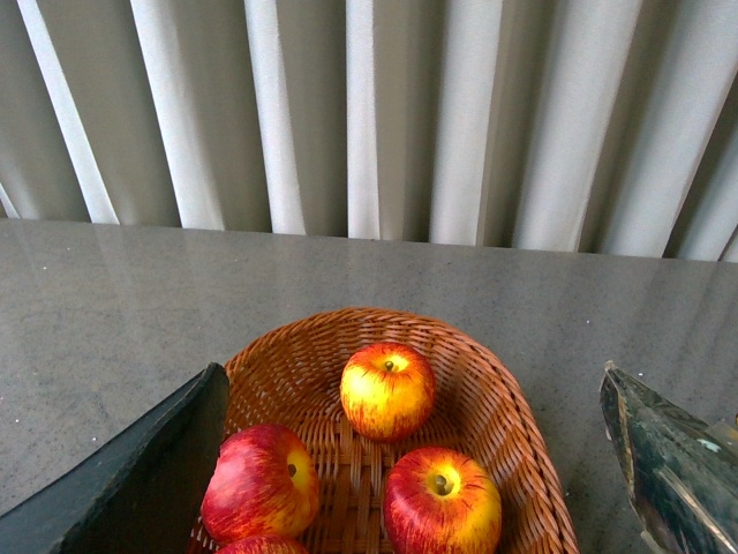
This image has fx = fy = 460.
> Is the gap between the fingertips and the wicker basket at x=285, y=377 smaller than 7 in? (yes/no)
No
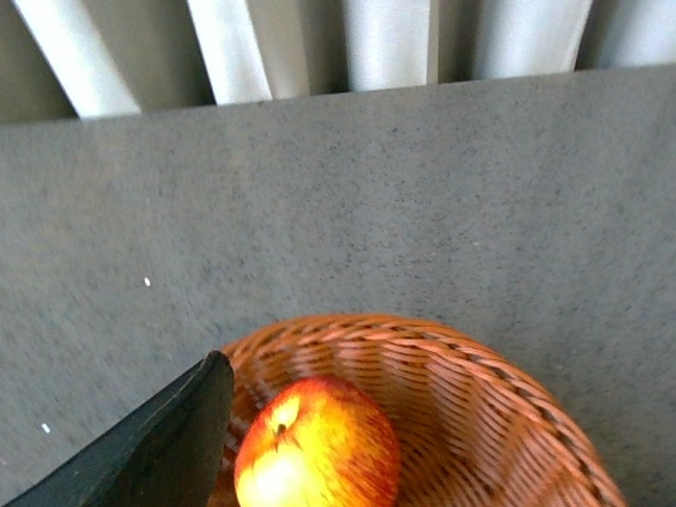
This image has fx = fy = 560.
> Is the gap between the fingertips and the wicker basket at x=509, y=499 smaller than 13 in? (yes/no)
Yes
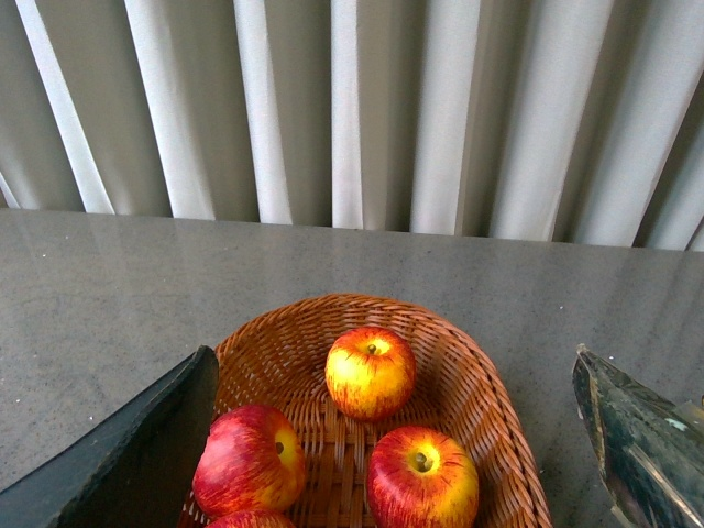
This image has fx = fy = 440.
> Is the gap between the fingertips and the wicker basket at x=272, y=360 smaller than 20 in? (yes/no)
Yes
